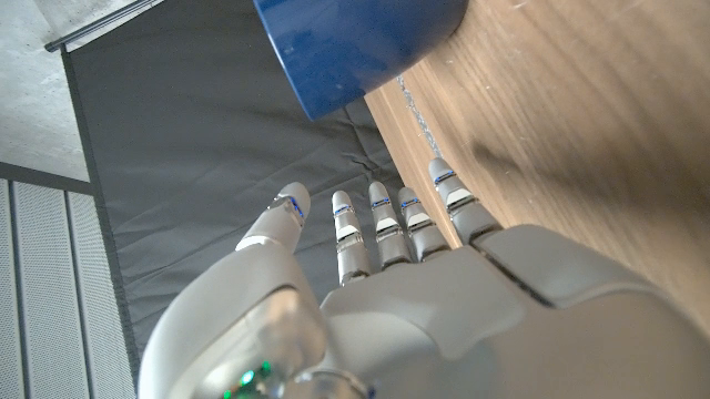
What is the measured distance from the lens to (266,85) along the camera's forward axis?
2.128 ft

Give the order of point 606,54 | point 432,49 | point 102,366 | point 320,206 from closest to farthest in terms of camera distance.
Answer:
point 606,54 < point 432,49 < point 320,206 < point 102,366

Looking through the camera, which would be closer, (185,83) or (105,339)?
(185,83)

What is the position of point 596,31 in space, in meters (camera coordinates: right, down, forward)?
(0.083, -0.054, 0.083)

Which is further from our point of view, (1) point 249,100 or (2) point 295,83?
(1) point 249,100

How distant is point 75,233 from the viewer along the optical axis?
48.82 inches

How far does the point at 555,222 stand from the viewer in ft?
0.461

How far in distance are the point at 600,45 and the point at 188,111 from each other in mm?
828

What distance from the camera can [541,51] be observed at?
10.5cm

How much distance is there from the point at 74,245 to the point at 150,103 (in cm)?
102.8

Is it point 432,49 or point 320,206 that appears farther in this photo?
point 320,206

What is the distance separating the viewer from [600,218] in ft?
0.363

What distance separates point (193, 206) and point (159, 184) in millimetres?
128

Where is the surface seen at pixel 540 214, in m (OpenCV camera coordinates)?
(0.116, 0.005, 0.149)

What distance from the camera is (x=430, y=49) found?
0.151 meters

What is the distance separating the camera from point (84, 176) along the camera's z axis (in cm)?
135.5

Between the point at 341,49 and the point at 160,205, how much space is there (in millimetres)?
766

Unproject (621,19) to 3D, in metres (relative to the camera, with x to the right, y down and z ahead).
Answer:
(0.083, -0.053, 0.076)

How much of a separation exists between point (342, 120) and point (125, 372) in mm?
1513

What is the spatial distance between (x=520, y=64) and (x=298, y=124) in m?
0.562

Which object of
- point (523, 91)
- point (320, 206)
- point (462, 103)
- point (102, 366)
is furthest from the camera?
point (102, 366)

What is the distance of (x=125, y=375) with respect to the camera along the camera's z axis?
1.175 metres

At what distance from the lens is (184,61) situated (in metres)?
0.701
